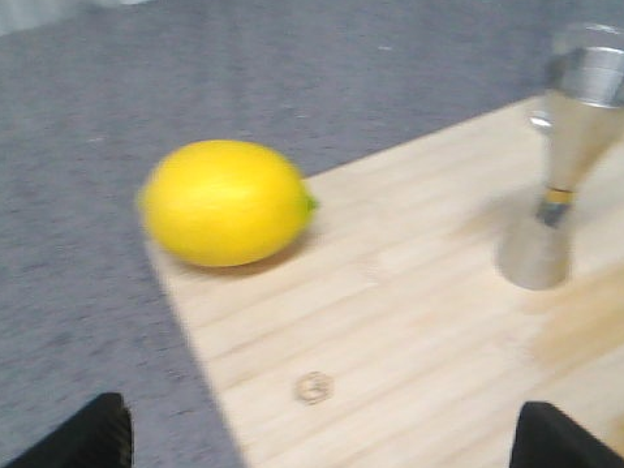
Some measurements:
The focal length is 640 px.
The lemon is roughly 80 millimeters across.
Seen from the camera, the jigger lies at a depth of 284 millimeters.
